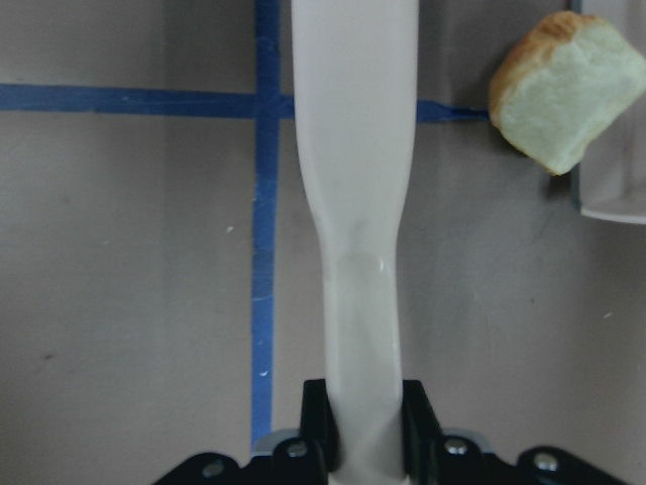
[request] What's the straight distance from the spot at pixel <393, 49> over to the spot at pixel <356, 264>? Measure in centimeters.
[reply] 6.3cm
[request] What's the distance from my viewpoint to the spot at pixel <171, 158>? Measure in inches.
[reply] 7.5in
